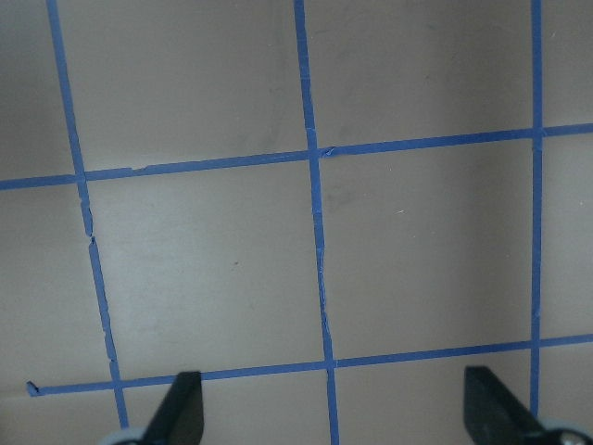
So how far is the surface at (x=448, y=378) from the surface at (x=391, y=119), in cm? 30.4
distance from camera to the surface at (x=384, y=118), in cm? 44.8
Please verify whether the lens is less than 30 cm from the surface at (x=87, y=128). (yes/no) no
